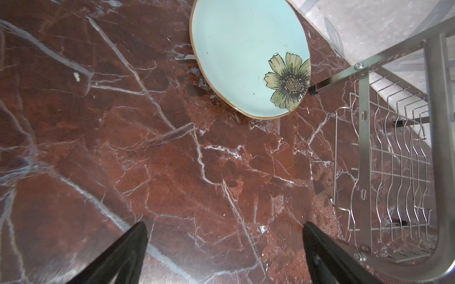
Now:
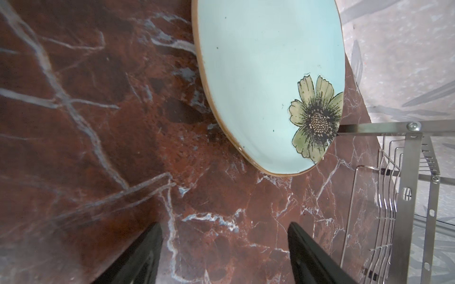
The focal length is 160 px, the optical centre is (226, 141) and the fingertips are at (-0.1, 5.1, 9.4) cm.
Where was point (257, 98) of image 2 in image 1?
[238, 76]
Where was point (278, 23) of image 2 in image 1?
[245, 27]
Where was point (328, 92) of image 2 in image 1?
[297, 62]
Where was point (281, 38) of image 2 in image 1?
[249, 36]
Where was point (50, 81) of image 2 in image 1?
[140, 84]
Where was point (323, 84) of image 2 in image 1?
[292, 57]
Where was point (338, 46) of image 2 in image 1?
[297, 28]
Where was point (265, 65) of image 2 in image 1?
[240, 55]
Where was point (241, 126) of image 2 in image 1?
[230, 94]
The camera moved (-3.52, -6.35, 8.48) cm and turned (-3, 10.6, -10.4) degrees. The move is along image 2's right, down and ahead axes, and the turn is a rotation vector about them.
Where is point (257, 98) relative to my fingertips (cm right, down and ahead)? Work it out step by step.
In image 1: (238, 76)
Lens distortion: small
Without the rotation = (238, 76) rotated by (3, -10.6, 10.4) degrees = (221, 67)
Shift in x = 221 - 257 = -36 px
Pixels from centre = 221 - 226 = -5 px
Depth = (focal length * move right - pixels from centre * move ahead) / shift = (160 * (-3.52) - (-5) * 8.48) / (-36) = (-563.2 - (-42.4)) / (-36) = -520.8 / (-36) = 14.5 cm
Right of the camera ≈ 2.8 cm
Down from the camera ≈ -3.6 cm
Offset = (right, down, depth) - fingertips = (2.8, -3.6, 14.5) - (-0.1, 5.1, 9.4) = (2.9, -8.7, 5.1) cm
Would closing now pinch that exact spot? no
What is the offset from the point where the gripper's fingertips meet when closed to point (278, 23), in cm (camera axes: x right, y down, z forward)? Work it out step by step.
In image 1: (245, 27)
Lens distortion: small
Without the rotation = (245, 27) rotated by (3, -10.6, 10.4) degrees = (237, 19)
Shift in x = 237 - 278 = -41 px
Pixels from centre = 237 - 226 = 11 px
Depth = (focal length * move right - pixels from centre * move ahead) / shift = (160 * (-3.52) - 11 * 8.48) / (-41) = (-563.2 - 93.28) / (-41) = -656.48 / (-41) = 16.0 cm
Right of the camera ≈ 5.2 cm
Down from the camera ≈ -11.1 cm
Offset = (right, down, depth) - fingertips = (5.2, -11.1, 16.0) - (-0.1, 5.1, 9.4) = (5.3, -16.2, 6.6) cm
Would closing now pinch that exact spot? no
